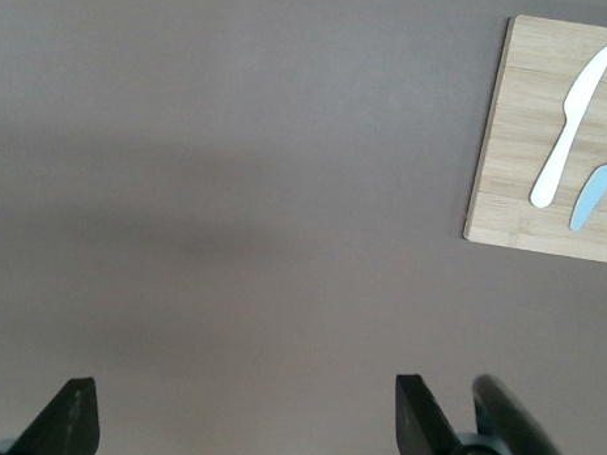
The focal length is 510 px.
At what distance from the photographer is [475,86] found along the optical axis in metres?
0.535

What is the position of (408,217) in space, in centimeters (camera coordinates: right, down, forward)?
(11.5, -1.1, 56.6)

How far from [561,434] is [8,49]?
771 millimetres

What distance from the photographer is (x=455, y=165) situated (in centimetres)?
55.4

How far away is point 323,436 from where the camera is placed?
625 mm

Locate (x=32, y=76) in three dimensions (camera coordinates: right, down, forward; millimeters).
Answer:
(-294, -163, 523)

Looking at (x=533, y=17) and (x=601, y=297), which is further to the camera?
(x=601, y=297)

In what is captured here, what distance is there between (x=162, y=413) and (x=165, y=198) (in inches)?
10.45

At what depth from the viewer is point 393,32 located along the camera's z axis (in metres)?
0.521

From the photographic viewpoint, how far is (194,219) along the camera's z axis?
562mm

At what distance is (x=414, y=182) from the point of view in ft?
1.827

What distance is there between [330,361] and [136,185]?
301 mm

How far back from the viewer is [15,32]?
1.680 feet

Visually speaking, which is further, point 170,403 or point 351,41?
point 170,403

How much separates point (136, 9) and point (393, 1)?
0.878ft

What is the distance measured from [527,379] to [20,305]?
1.973 ft

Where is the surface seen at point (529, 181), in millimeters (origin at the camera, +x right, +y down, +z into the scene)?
(240, -50, 547)

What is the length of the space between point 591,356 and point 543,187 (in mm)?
215

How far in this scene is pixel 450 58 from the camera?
528mm

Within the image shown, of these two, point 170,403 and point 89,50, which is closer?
point 89,50

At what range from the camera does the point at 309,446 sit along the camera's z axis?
0.628m
